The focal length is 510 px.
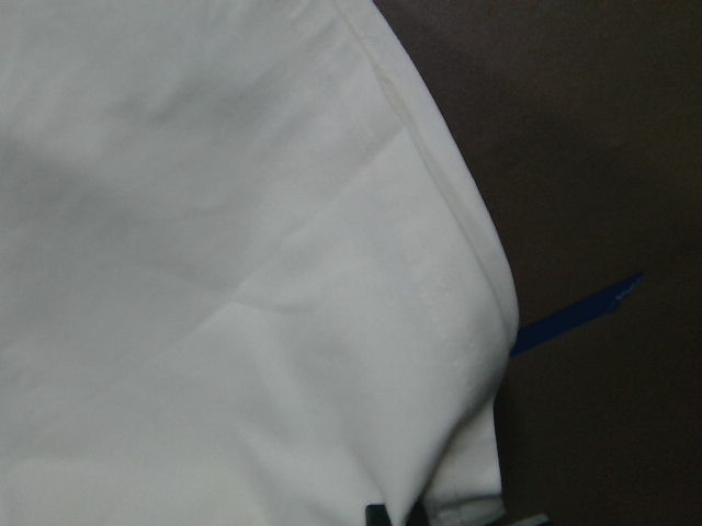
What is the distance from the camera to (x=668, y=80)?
196 mm

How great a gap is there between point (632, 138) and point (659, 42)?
3.7 centimetres

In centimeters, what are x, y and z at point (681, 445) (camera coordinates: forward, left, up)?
(21.0, -13.7, -7.7)

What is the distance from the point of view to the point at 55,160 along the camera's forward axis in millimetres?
242

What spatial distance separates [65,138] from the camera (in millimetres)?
240

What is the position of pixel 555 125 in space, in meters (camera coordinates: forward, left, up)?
(0.204, -0.082, 0.055)

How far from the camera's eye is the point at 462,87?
0.21 m

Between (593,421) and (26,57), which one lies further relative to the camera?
(26,57)

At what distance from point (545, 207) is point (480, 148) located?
0.04 meters

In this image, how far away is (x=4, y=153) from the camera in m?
0.25

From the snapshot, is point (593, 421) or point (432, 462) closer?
point (432, 462)

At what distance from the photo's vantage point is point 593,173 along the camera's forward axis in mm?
203

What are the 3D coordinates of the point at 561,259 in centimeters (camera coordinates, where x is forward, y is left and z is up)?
(20.9, -8.6, 0.1)

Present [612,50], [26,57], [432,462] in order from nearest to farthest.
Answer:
[432,462] < [612,50] < [26,57]

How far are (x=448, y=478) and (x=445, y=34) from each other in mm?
171

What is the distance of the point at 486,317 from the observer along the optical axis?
0.593 feet

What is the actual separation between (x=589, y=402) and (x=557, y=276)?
5.6cm

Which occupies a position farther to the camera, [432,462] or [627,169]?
[627,169]

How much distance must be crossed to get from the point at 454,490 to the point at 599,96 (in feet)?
0.52

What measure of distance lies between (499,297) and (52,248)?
214mm

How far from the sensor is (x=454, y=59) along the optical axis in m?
0.21

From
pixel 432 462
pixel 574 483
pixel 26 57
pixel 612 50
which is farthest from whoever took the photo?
pixel 26 57

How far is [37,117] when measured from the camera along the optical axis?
0.24 meters
